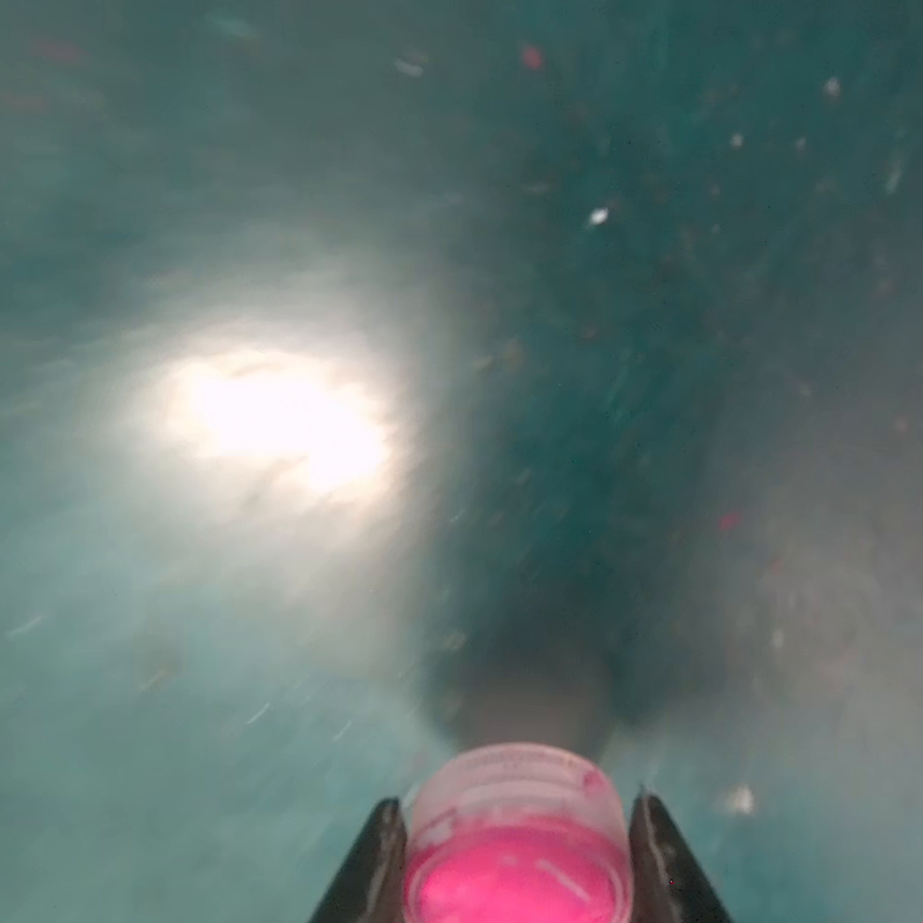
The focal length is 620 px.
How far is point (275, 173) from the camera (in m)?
0.077
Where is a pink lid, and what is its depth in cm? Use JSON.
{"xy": [515, 900], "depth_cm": 8.3}
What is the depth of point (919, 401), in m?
0.084
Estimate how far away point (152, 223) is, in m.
0.080
